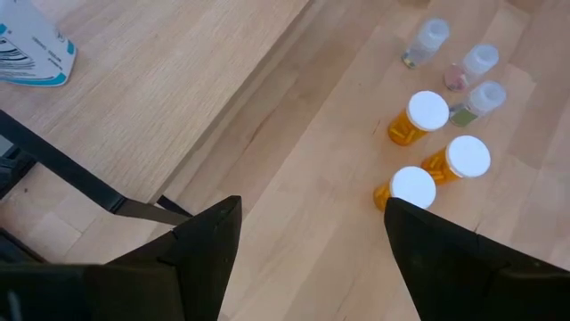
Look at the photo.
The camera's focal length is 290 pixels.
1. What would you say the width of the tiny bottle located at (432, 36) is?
Approx. 3.0cm
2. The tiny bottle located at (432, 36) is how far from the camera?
Approx. 34.0cm
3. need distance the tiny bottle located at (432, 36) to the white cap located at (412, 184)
Approx. 18.9cm
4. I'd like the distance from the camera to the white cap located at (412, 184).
Approx. 27.8cm
